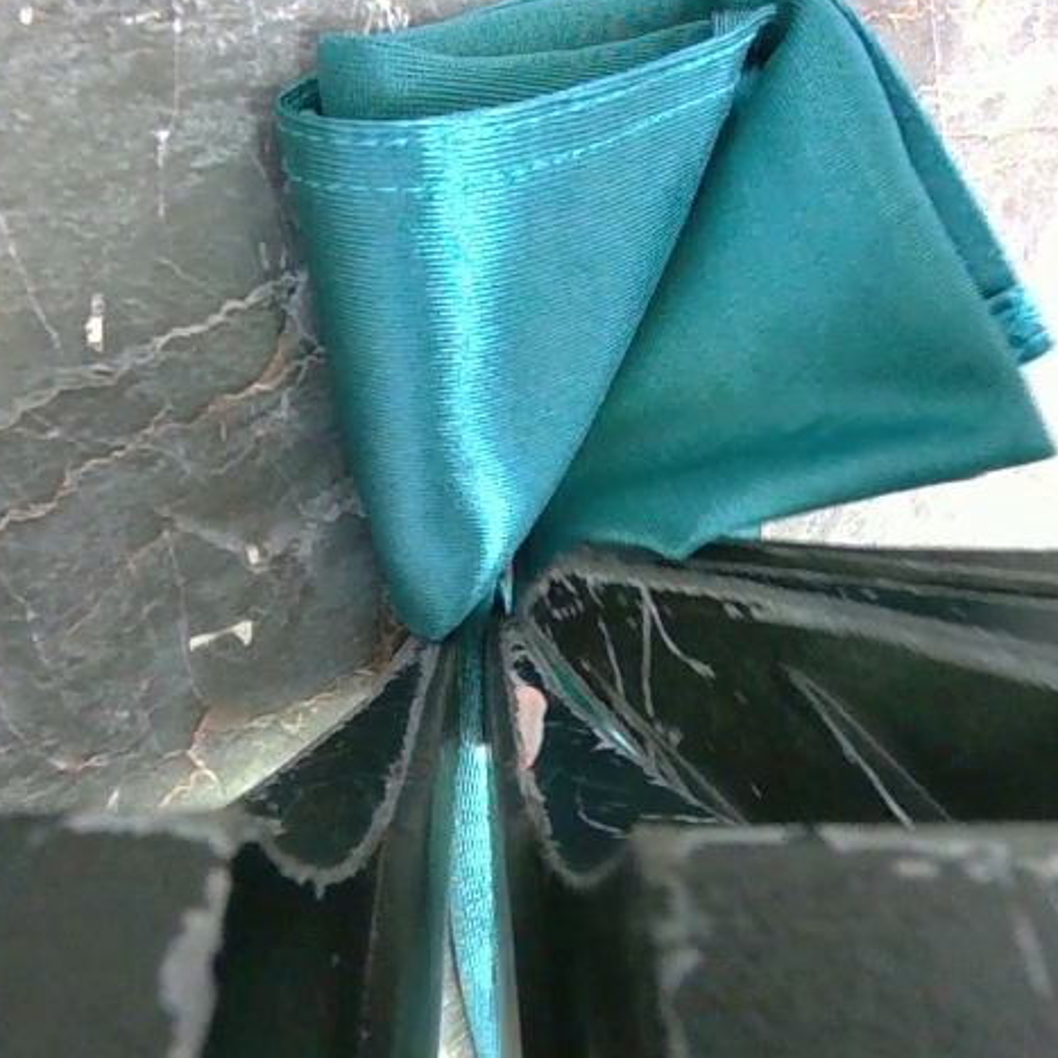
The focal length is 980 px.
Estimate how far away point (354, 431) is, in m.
0.123
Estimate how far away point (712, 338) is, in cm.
13.0
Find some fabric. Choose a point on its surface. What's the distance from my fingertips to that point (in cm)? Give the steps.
Where the fingertips would meet: pixel (464, 640), depth ≈ 14.9 cm
Fabric: pixel (678, 316), depth ≈ 13.1 cm
Ahead = object depth − fingertip depth = 13.1 − 14.9 = -1.8 cm
Right of the fingertips ≈ 2.9 cm
Down from the fingertips ≈ -4.6 cm
Distance = √(ahead² + right² + down²) = √((-1.8)² + 2.9² + (-4.6)²) = 5.7 cm
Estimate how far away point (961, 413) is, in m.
0.120
